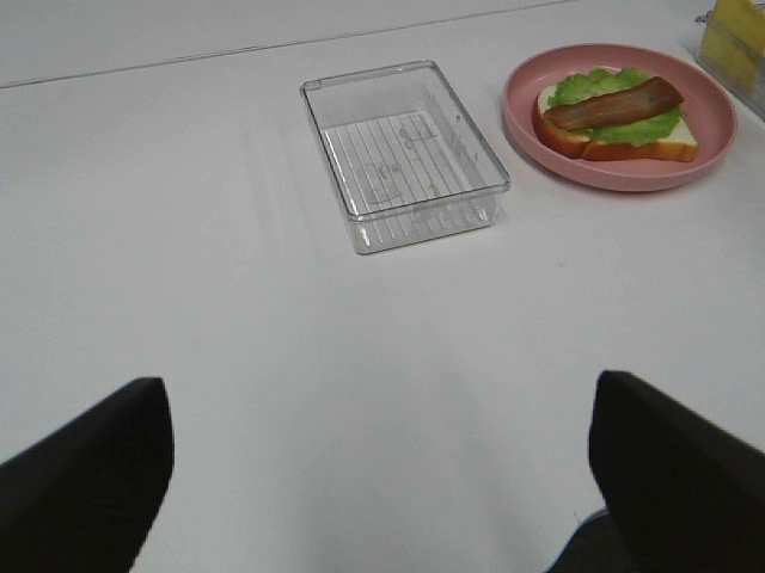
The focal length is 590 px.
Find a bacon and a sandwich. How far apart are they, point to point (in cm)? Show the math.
Bacon: pixel (652, 98), depth ≈ 54.4 cm
Sandwich: pixel (604, 114), depth ≈ 53.7 cm
Gap across the image ≈ 4.9 cm
Depth gap = 54.4 - 53.7 = 0.7 cm
Straight-line distance = √(gap across the image² + depth gap²) = √(4.9² + 0.7²) = 4.9 cm
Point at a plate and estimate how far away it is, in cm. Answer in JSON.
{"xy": [710, 112], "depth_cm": 55.9}
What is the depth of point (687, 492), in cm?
8.9
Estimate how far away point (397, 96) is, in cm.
58.4
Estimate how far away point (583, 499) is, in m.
0.348
